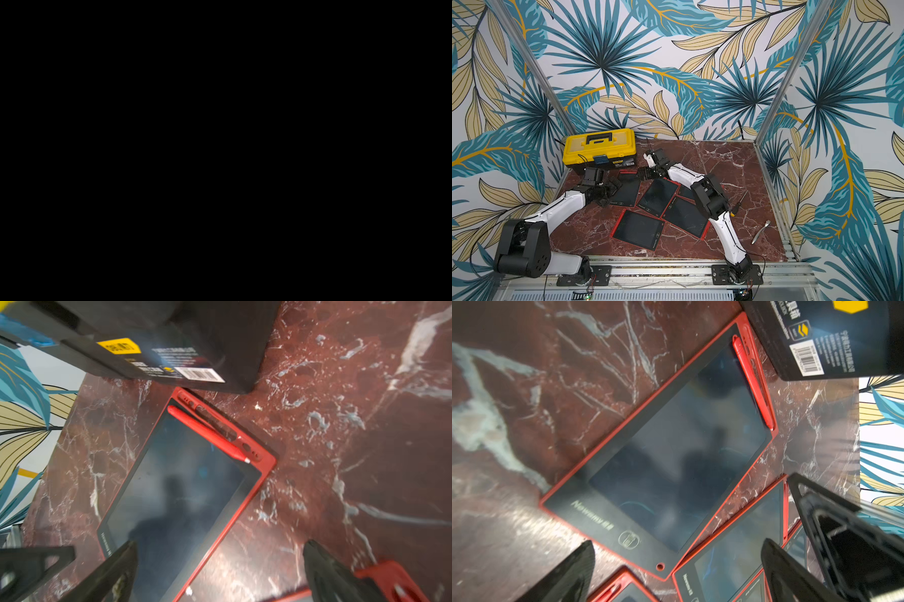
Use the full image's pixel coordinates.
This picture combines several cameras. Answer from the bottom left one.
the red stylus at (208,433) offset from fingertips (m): left: 0.01, then up: 0.03, then forward: 0.09
